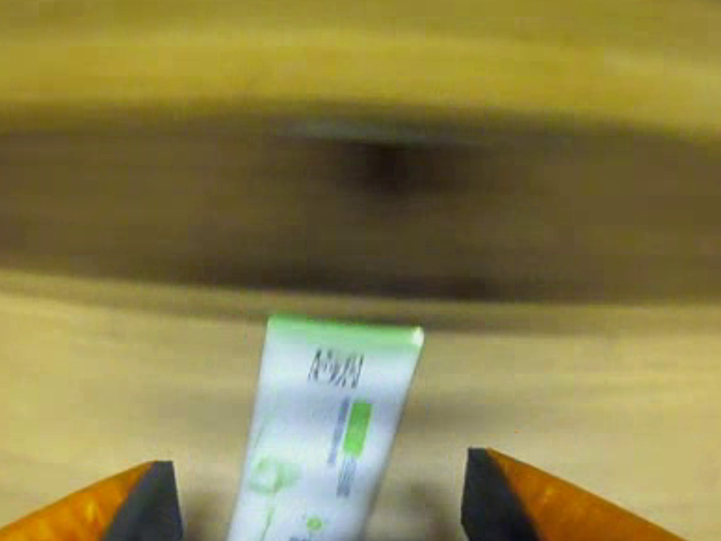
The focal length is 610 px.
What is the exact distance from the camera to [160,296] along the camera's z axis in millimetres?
257

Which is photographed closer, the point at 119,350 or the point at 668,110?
the point at 668,110

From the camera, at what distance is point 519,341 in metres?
0.249

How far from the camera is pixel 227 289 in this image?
0.261 m

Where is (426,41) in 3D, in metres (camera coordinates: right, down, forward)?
(0.019, -0.073, 0.160)

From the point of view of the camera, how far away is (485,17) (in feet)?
0.547

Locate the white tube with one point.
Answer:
(316, 489)

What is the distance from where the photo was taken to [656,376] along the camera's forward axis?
238 mm

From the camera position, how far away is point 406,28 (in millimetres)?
163

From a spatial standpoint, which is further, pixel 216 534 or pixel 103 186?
pixel 103 186

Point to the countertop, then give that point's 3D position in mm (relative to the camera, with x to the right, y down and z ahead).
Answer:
(346,43), at (-3, -72, 159)

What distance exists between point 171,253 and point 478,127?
17.2 centimetres

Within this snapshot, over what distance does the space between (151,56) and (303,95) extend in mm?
51

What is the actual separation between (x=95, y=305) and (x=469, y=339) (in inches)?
6.43

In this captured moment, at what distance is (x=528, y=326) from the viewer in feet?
0.831

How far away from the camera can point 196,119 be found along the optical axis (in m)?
0.155

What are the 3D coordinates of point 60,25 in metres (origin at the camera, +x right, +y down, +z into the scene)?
(-0.099, -0.093, 0.169)

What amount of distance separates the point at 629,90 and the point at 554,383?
5.51 inches
